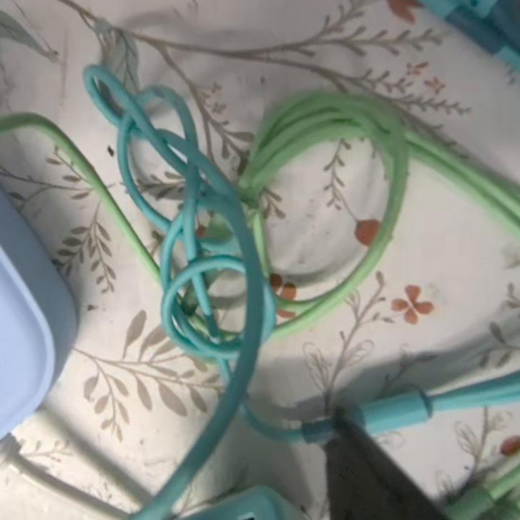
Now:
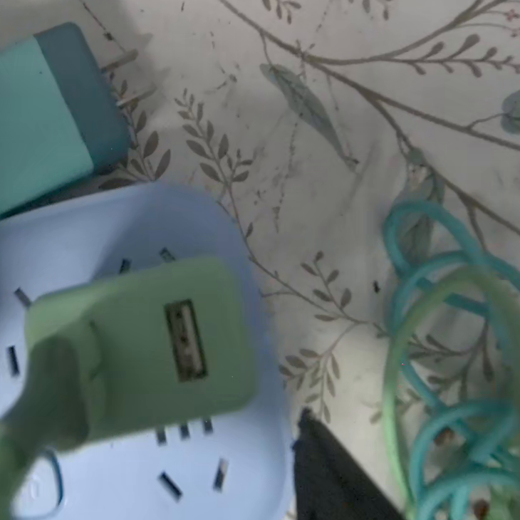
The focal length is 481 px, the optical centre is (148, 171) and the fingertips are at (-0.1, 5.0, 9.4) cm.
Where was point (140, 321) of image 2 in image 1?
out of view
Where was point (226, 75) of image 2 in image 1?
out of view
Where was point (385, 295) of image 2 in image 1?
[117, 154]
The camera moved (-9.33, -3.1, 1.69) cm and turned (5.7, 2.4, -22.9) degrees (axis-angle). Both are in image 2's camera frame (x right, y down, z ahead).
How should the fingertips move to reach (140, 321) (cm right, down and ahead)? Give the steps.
Match in image 1: out of view, so can't triangulate
Depth ≈ 8.5 cm
Right of the camera = (x - centre x) * depth / focal length = (140 - 148) * 8.5 / 481 = -0.1 cm
Down from the camera = (y - centre y) * depth / focal length = (321 - 171) * 8.5 / 481 = 2.7 cm
Offset = (right, down, depth) - fingertips = (-0.1, 2.7, 8.5) - (-0.1, 5.0, 9.4) = (0.0, -2.3, -0.9) cm
Between the fingers? no
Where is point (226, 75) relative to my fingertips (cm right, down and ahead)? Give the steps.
Match in image 1: out of view, so can't triangulate
Depth ≈ 16.3 cm
Right of the camera ≈ 2.7 cm
Down from the camera ≈ -3.1 cm
Offset = (right, down, depth) - fingertips = (2.7, -3.1, 16.3) - (-0.1, 5.0, 9.4) = (2.8, -8.1, 6.9) cm
Between the fingers? no
